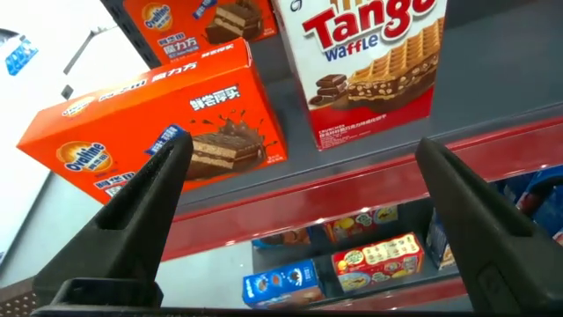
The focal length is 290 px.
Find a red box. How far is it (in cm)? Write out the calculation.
Location: (390, 259)
Edge pixels: (336, 273), (422, 250)
Size in the image = sqrt((422 - 336)^2 + (273 - 250)^2) = 89 px
True size ≈ 14.8 cm
Distance from the camera = focal length * true size / size in the image = 290 * 14.8 / 89 = 48.2 cm
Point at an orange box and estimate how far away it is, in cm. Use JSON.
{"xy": [94, 136], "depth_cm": 20.3}
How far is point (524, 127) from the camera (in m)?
0.209
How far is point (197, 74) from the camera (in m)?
0.187
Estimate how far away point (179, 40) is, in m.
0.394
